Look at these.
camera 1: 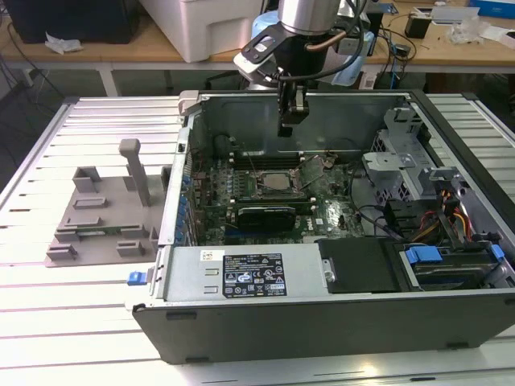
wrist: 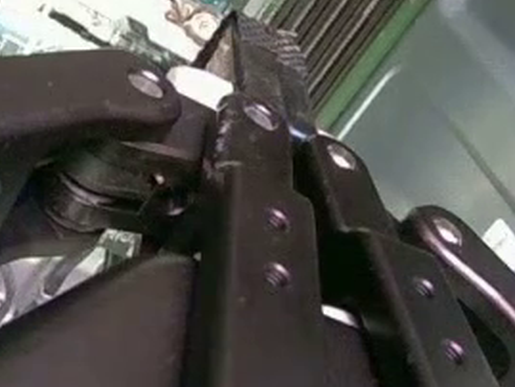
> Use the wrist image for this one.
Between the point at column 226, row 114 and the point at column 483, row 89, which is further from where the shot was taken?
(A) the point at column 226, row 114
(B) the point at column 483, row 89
B
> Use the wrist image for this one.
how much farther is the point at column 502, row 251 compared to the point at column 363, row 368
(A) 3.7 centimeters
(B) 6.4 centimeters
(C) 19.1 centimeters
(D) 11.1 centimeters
D
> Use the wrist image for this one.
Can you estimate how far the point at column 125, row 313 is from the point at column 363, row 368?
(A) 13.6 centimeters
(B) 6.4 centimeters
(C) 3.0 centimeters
C
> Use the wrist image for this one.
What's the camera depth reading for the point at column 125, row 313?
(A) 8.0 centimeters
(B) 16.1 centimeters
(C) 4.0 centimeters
A
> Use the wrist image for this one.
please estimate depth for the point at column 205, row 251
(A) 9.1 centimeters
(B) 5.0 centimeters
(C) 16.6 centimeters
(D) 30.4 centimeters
A
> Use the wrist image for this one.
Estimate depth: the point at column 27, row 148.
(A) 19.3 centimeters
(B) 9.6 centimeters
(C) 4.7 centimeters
B
